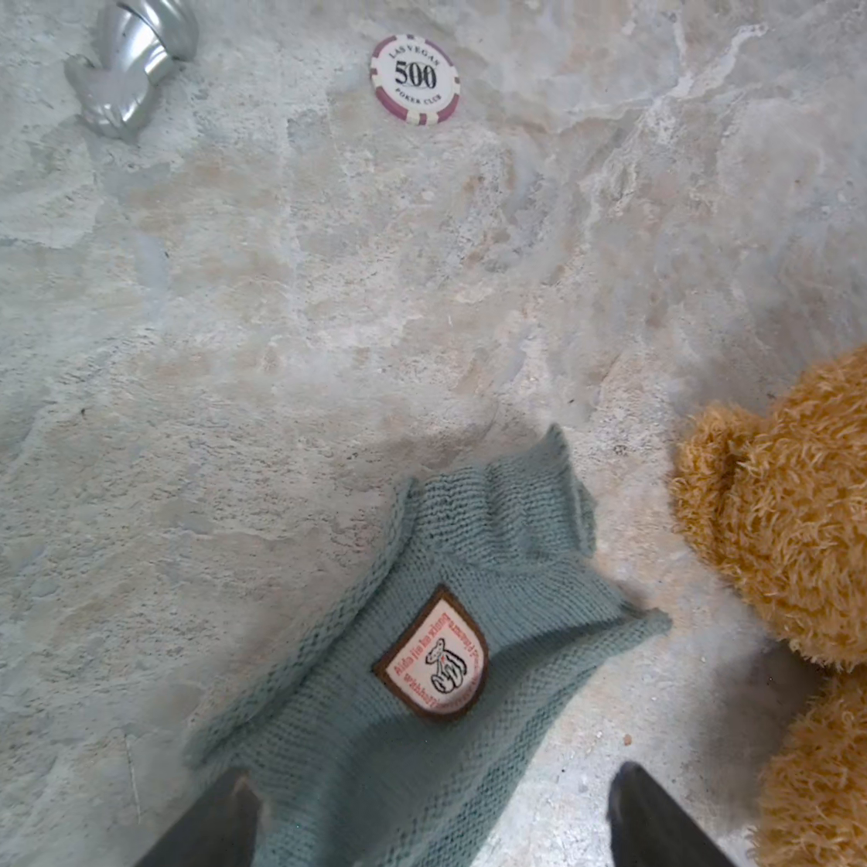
The poker chip is the target; the vertical direction the grey-green knit sweater at (x=501, y=554) needs to travel in the image is up.
To line up with the grey-green knit sweater at (x=501, y=554), the gripper should sidestep right.
